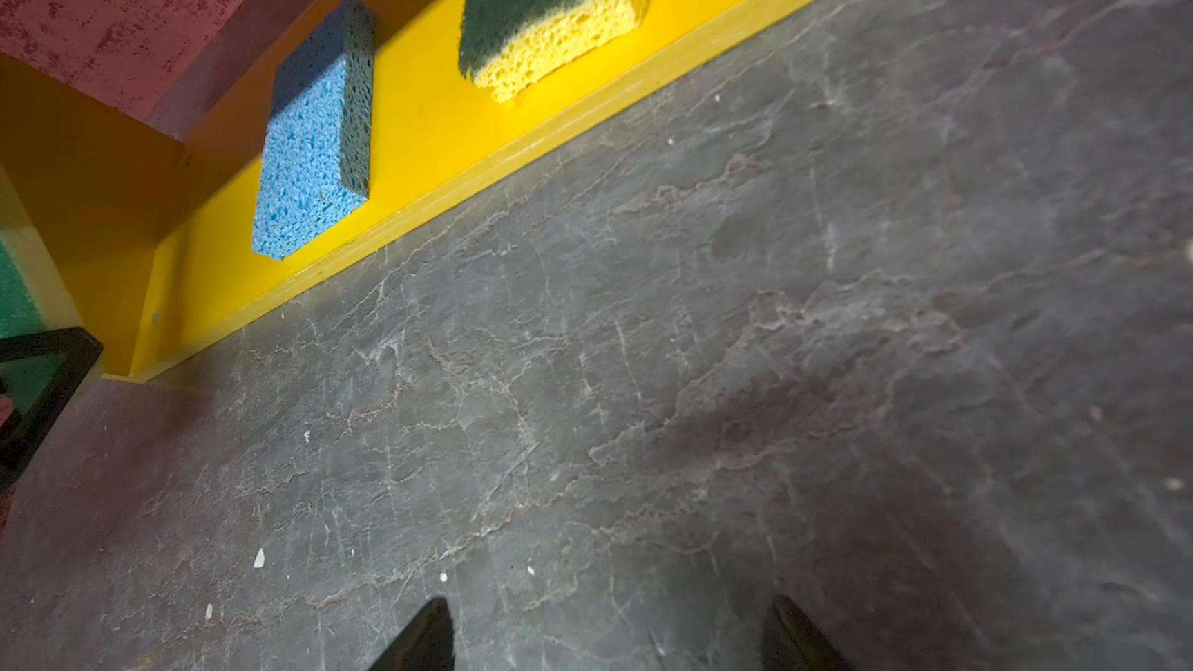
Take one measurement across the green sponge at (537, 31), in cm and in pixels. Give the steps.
Physical size ≈ 5.8 cm
Edge pixels: (462, 31), (628, 31)
Size in the image = 628 - 462 = 166 px
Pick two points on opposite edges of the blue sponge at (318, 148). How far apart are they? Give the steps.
Physical size ≈ 12.2 cm
Edge pixels: (306, 243), (337, 7)
Size in the image = sqrt((337 - 306)^2 + (243 - 7)^2) = 238 px
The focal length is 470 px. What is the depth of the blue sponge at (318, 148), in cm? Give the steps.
Depth = focal length * physical size / size in the image = 470 * 12.2 / 238 = 24.1 cm
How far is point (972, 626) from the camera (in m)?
0.09
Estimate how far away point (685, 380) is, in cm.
13.3
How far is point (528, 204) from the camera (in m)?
0.18
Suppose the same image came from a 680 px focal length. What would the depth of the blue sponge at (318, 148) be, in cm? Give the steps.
Depth = focal length * physical size / size in the image = 680 * 12.2 / 238 = 34.9 cm
